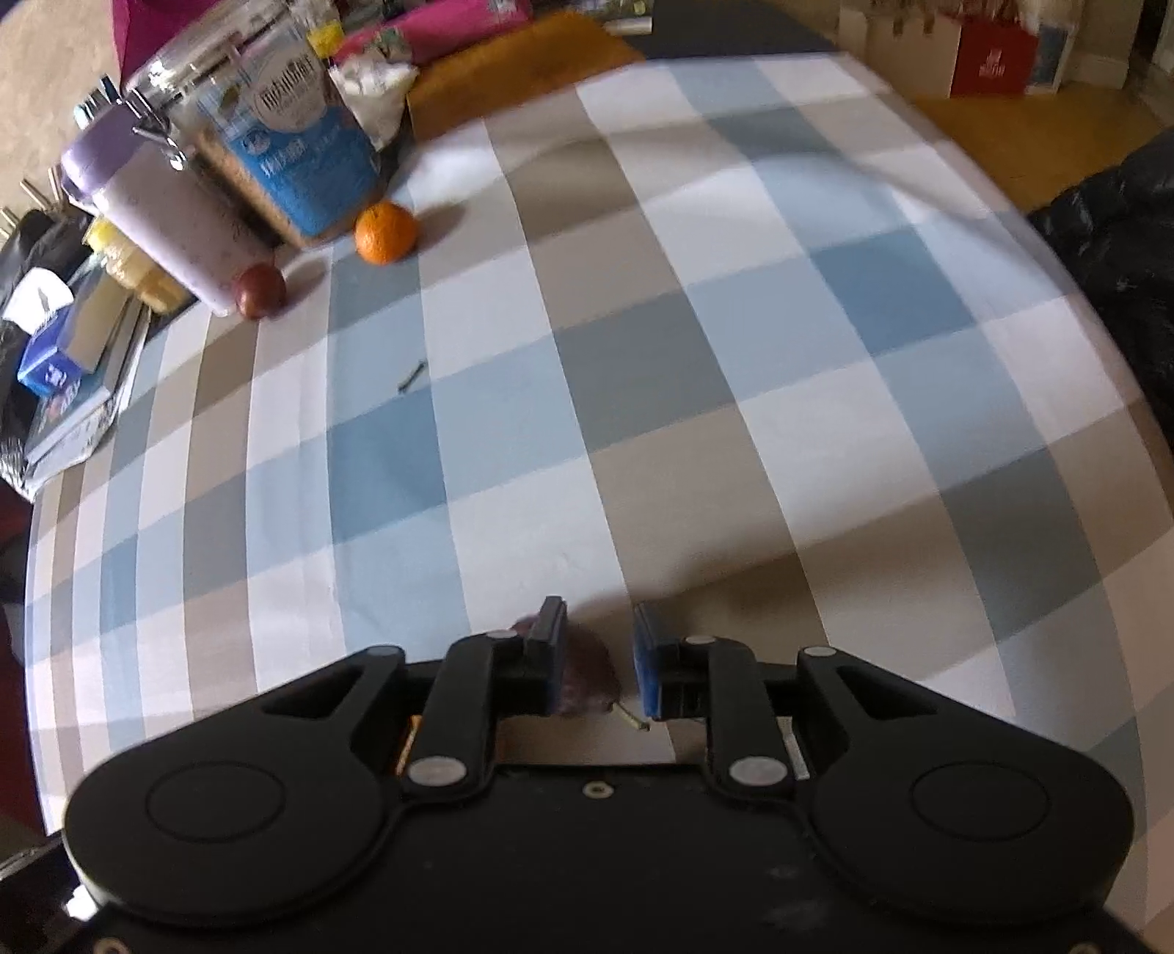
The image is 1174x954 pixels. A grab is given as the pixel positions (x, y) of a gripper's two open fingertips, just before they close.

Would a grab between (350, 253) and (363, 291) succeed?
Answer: No

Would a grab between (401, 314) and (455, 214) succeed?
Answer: No

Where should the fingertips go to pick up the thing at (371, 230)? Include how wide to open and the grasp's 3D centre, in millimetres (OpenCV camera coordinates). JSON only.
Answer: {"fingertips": [[355, 266], [431, 219]], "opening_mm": 55, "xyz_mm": [-125, -145, 293]}

